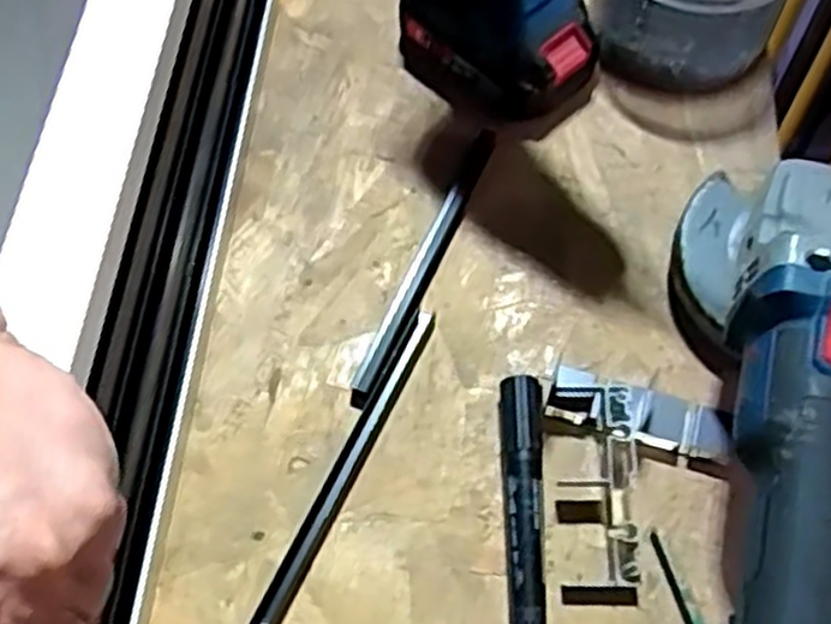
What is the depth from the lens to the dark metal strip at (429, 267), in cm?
48.0
